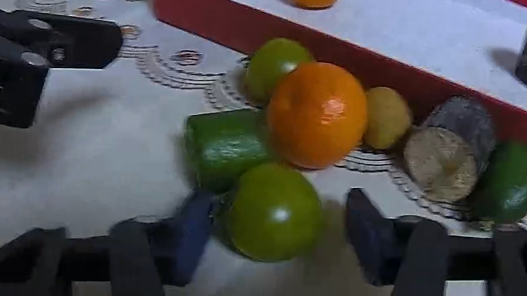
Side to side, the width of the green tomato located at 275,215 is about 0.031 m.
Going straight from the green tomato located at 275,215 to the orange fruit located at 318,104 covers 0.052 m.
